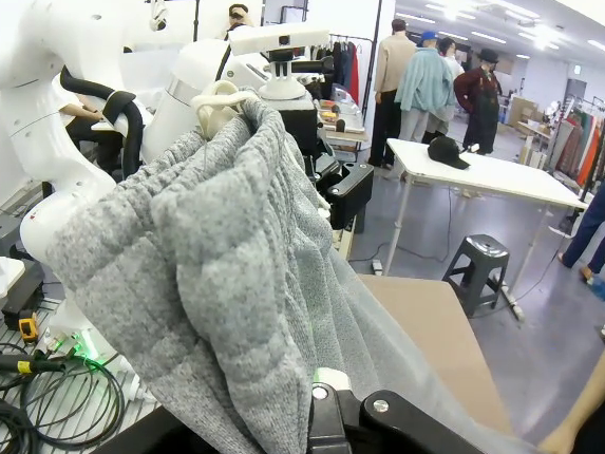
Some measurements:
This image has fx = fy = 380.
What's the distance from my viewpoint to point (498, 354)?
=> 1.91 metres.
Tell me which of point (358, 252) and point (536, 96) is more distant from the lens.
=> Point (536, 96).
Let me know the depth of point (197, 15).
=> 2.11 metres.
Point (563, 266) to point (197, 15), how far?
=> 3.54 metres.
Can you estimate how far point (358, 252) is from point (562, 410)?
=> 1.71 metres.
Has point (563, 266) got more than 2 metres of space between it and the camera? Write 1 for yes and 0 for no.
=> 1
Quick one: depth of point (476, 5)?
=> 4.75 metres.
